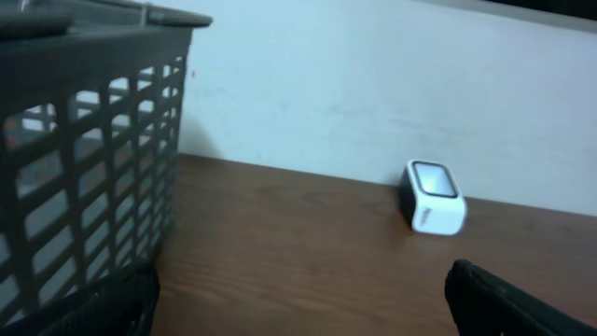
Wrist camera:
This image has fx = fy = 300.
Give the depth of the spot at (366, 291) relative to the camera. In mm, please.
That's 384 mm.
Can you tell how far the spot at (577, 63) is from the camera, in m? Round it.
Roughly 0.56 m from the viewpoint.
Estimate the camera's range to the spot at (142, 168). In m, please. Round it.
Depth: 0.25 m.
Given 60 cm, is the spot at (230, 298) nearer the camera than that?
yes
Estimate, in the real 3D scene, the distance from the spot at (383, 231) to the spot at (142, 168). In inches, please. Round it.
Around 15 in.
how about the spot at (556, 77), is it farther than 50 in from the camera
no
